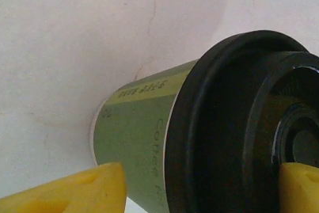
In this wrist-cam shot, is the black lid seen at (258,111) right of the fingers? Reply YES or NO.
YES
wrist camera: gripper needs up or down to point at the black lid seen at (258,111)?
Up
